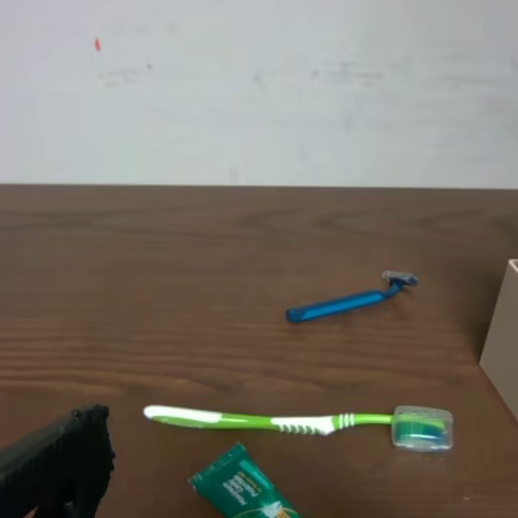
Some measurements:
lateral gap from the jaws to the green tube: Left by 4.9 cm
forward TCP travel left to the green tube: 10.1 cm
